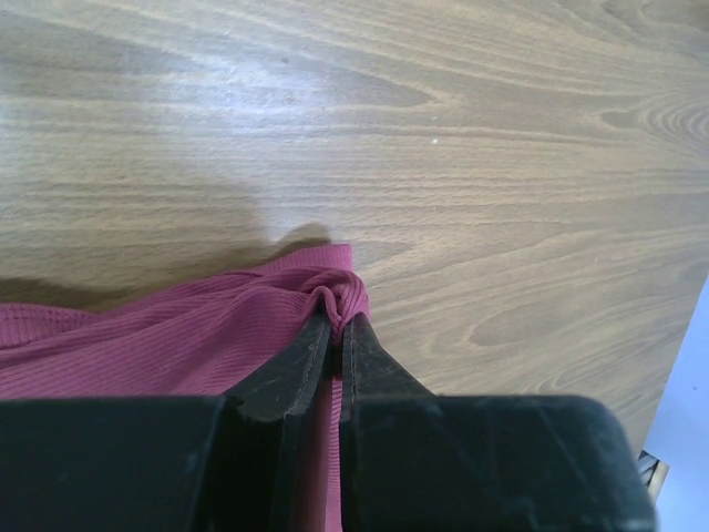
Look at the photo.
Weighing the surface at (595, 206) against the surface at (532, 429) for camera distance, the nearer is the surface at (532, 429).
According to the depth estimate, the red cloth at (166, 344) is 16.0 centimeters from the camera.
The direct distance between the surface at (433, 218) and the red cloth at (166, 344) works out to 14.2 centimeters.
